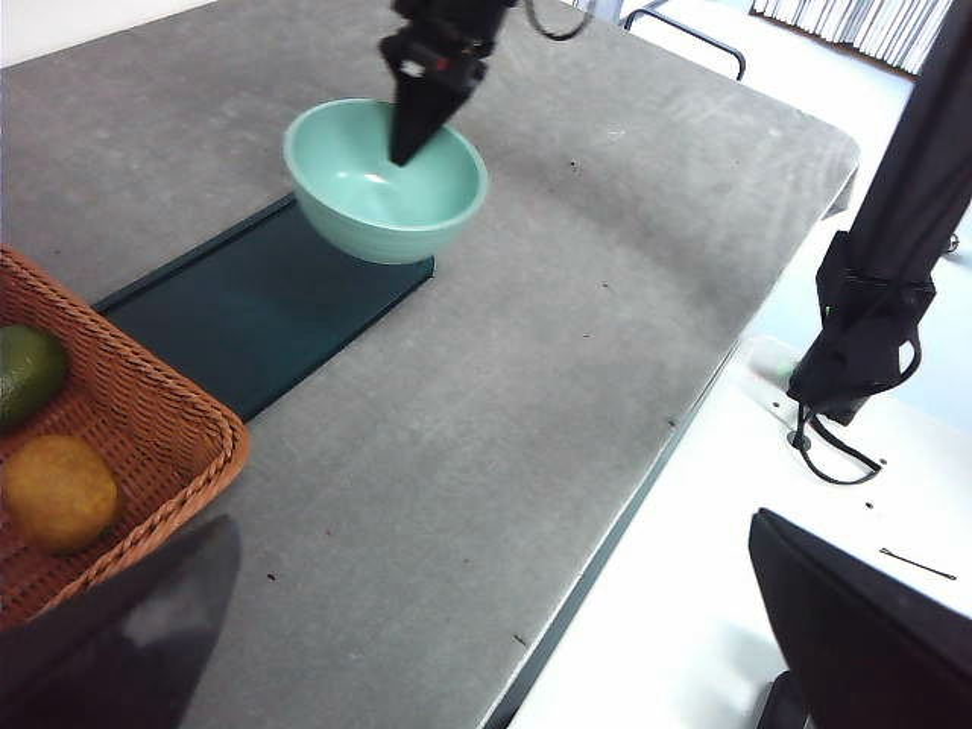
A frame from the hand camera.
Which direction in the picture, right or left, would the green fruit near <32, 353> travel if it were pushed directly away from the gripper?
left
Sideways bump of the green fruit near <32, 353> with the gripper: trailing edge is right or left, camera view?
right
